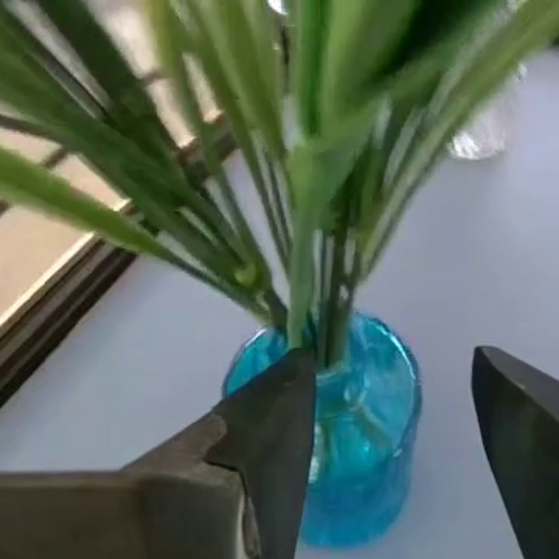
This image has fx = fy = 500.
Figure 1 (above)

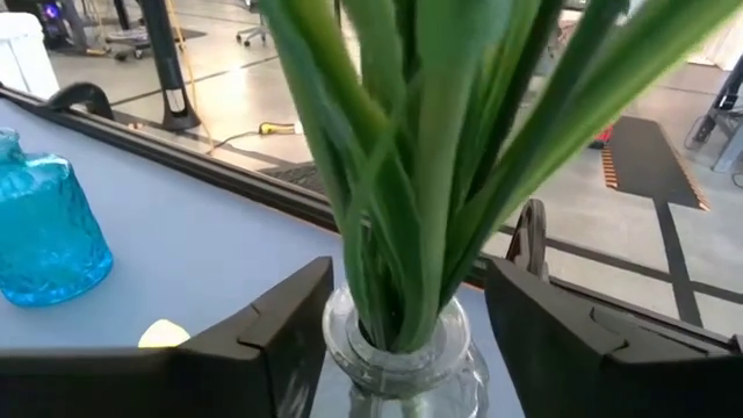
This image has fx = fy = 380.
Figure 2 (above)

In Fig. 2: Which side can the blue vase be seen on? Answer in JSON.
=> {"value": "left"}
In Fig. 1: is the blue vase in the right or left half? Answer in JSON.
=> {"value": "right"}
